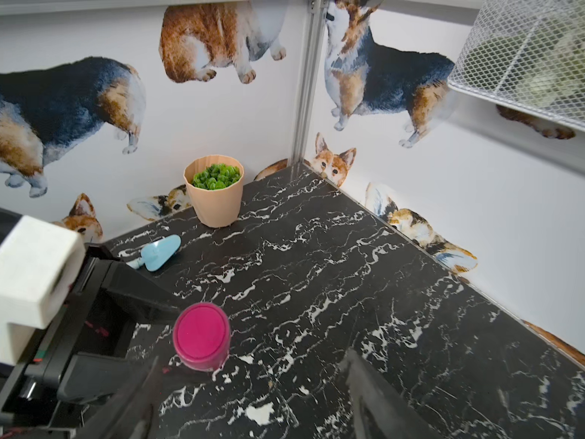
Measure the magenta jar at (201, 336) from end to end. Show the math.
Real span ≈ 3.4 cm
Edge pixels: (172, 336), (230, 336)
Apparent span = 230 - 172 = 58 px
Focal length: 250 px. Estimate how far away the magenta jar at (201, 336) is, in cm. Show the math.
Depth = focal length · real span / apparent span = 250 · 3.4 / 58 = 14.7 cm
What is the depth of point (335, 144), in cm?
71.5
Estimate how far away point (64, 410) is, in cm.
14.6
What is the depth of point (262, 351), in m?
0.427
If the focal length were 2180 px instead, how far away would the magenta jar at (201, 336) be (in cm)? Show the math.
Depth = focal length · real span / apparent span = 2180 · 3.4 / 58 = 127.8 cm
